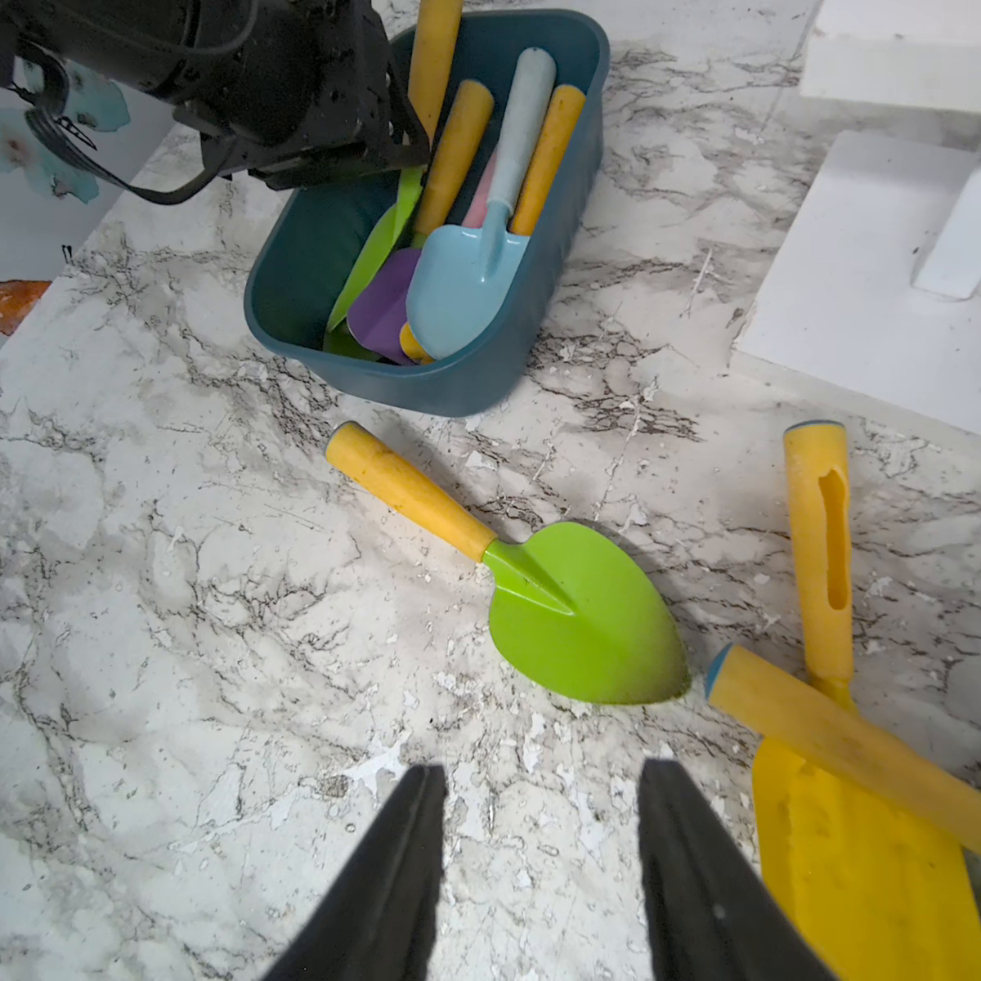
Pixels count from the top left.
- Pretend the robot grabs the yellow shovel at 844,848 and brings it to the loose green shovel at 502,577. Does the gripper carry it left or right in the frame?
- left
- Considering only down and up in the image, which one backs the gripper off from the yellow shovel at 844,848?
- up
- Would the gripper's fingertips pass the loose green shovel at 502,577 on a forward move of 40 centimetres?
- yes
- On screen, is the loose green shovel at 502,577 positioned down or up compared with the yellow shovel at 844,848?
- up
